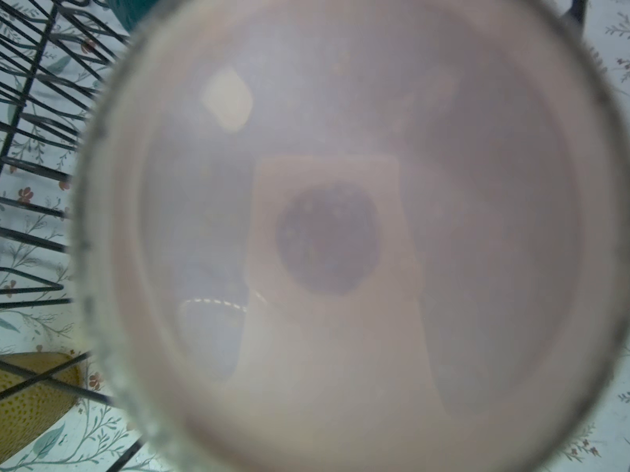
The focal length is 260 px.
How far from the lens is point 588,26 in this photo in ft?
0.692

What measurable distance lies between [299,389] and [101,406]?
24.3cm

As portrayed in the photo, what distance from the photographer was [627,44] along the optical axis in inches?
8.05

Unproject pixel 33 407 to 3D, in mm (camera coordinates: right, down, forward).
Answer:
(-193, 110, 200)

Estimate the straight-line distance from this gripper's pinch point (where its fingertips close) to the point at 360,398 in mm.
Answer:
15

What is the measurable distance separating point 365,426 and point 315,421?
13 mm

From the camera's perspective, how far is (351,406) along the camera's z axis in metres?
0.072

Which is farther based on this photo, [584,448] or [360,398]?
[584,448]

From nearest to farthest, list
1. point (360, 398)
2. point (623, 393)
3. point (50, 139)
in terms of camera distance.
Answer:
1. point (360, 398)
2. point (623, 393)
3. point (50, 139)

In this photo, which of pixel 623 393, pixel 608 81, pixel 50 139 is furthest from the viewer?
pixel 50 139

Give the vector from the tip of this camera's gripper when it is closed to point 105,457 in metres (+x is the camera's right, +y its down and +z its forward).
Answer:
(-0.176, 0.118, 0.135)

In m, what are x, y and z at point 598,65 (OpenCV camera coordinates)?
(0.241, -0.135, 0.203)

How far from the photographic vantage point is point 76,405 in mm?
239

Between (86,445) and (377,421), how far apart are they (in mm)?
276

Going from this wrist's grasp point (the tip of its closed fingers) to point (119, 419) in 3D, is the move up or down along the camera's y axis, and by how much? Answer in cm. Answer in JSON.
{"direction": "down", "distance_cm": 9.2}

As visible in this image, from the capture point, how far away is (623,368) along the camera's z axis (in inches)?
7.10

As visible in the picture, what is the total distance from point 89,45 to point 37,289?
0.725 ft

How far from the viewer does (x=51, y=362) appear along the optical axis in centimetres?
22.3

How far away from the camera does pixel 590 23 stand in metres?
0.211

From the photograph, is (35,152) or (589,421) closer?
(589,421)

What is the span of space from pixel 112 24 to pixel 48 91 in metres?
0.088

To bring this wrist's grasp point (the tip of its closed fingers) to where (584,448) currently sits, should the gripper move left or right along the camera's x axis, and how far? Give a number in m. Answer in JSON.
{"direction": "right", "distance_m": 0.187}

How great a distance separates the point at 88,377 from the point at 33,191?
169mm

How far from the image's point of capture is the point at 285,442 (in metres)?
0.083

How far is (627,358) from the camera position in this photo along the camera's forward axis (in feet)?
0.593

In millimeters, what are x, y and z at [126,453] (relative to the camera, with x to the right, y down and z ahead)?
(-148, 162, 226)

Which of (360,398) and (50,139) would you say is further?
(50,139)
